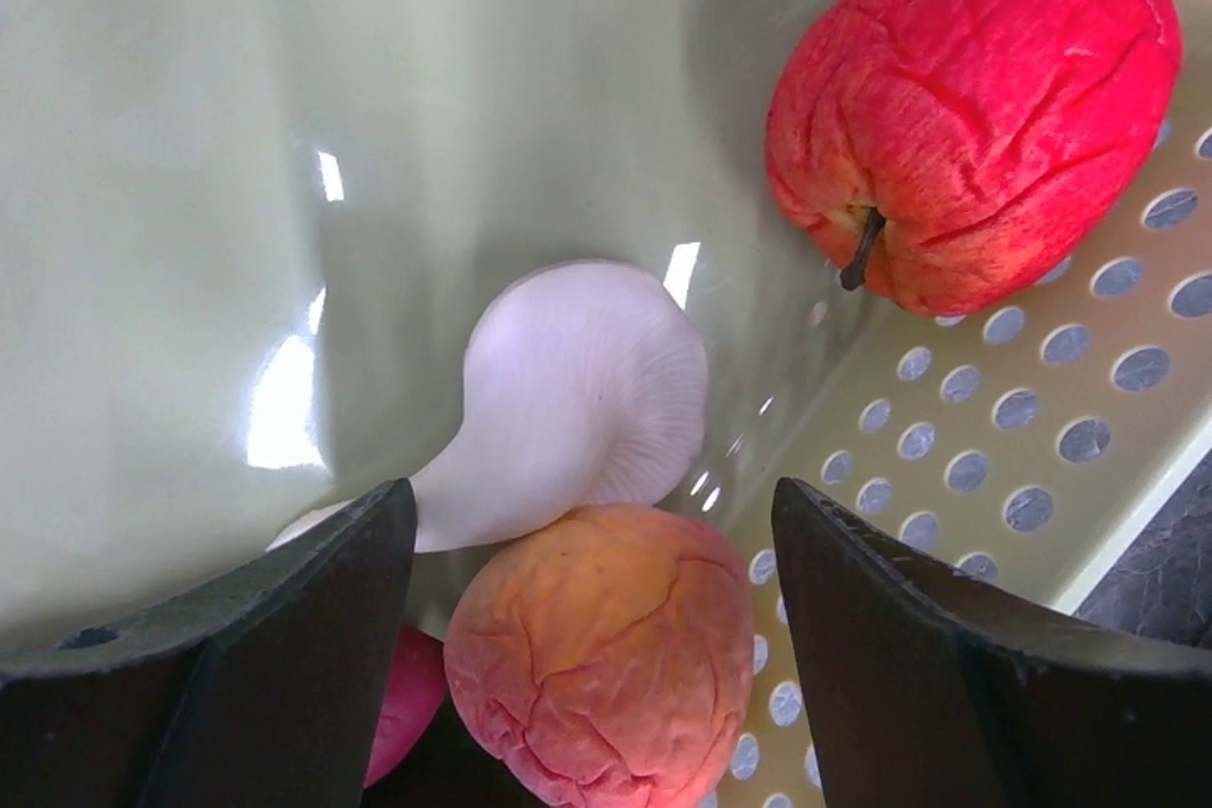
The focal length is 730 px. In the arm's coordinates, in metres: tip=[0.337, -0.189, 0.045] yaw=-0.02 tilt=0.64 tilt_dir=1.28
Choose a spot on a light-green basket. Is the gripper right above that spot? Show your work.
Light-green basket: at (1057, 438)
Going straight down, the gripper lands at: (594, 497)
Offset right in the picture ≈ 0.077 m
Offset up in the picture ≈ 0.018 m
Picture right, in the arm's axes = (cos(yaw), sin(yaw)) = (cos(-0.02), sin(-0.02)) = (1.000, -0.020)
Picture up, in the arm's axes = (-sin(yaw), cos(yaw)) = (0.020, 1.000)
Move = offset right × picture right + offset up × picture up = 0.077 × (1.000, -0.020) + 0.018 × (0.020, 1.000) = (0.077, 0.016) m
New position = tip + move = (0.337, -0.189) + (0.077, 0.016) = (0.414, -0.173) m
Length of the move = √(0.077² + 0.016²) = 0.079 m
Lined up (within 0.02 m)? 0.079 ≥ 0.02, so no
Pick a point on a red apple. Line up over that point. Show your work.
Red apple: at (973, 135)
Going straight down, the gripper lands at: (594, 497)
Offset right in the picture ≈ 0.052 m
Offset up in the picture ≈ 0.067 m
Picture right, in the arm's axes = (cos(yaw), sin(yaw)) = (cos(-0.02), sin(-0.02)) = (1.000, -0.020)
Picture up, in the arm's axes = (-sin(yaw), cos(yaw)) = (0.020, 1.000)
Move = offset right × picture right + offset up × picture up = 0.052 × (1.000, -0.020) + 0.067 × (0.020, 1.000) = (0.053, 0.066) m
New position = tip + move = (0.337, -0.189) + (0.053, 0.066) = (0.390, -0.123) m
Length of the move = √(0.053² + 0.066²) = 0.085 m
Lined up before the move (within 0.02 m)? 0.085 ≥ 0.02, so no
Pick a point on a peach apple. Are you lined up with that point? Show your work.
Peach apple: at (603, 659)
Going straight down, the gripper lands at: (594, 497)
Offset right in the picture ≈ -0.004 m
Offset up in the picture ≈ -0.020 m
Picture right, in the arm's axes = (cos(yaw), sin(yaw)) = (cos(-0.02), sin(-0.02)) = (1.000, -0.020)
Picture up, in the arm's axes = (-sin(yaw), cos(yaw)) = (0.020, 1.000)
Move = offset right × picture right + offset up × picture up = -0.004 × (1.000, -0.020) + (-0.020) × (0.020, 1.000) = (-0.004, -0.020) m
New position = tip + move = (0.337, -0.189) + (-0.004, -0.020) = (0.333, -0.209) m
Length of the move = √((-0.004)² + (-0.020)²) = 0.02040 m
Lined up (within 0.02 m)? 0.02040 ≥ 0.02, so no
